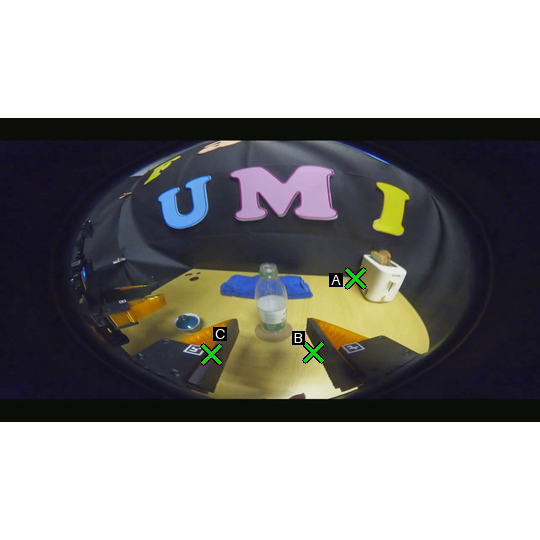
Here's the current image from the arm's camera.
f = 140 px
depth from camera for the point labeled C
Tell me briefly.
It's 7.8 cm away.
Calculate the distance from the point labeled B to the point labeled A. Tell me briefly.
The distance is about 54.9 cm.
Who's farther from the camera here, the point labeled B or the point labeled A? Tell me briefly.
The point labeled A is further.
